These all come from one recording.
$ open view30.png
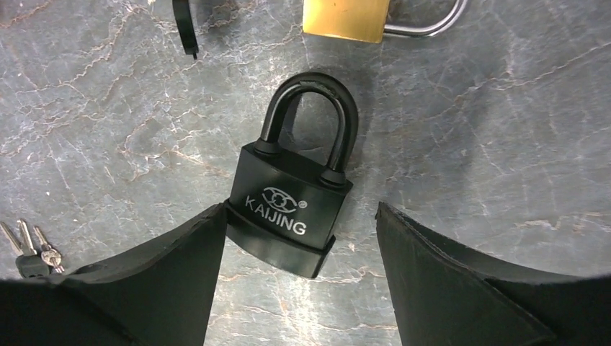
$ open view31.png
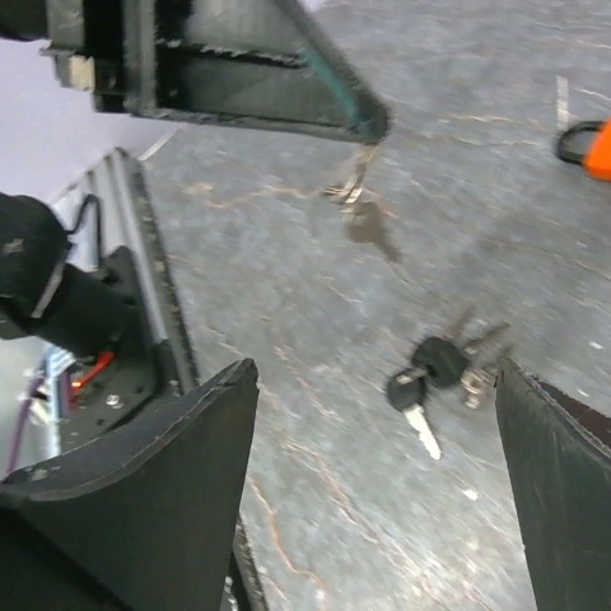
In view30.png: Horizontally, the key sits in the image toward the left.
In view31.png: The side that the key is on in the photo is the right.
